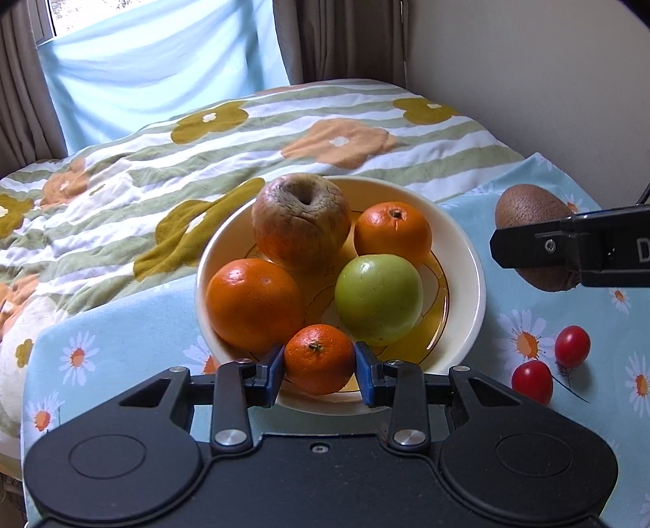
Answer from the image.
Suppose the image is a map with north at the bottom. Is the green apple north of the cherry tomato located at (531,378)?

No

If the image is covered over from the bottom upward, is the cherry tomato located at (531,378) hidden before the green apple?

Yes

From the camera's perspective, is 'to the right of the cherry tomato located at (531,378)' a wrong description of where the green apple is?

Yes

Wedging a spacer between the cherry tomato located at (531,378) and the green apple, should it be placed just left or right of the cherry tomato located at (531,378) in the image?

Left

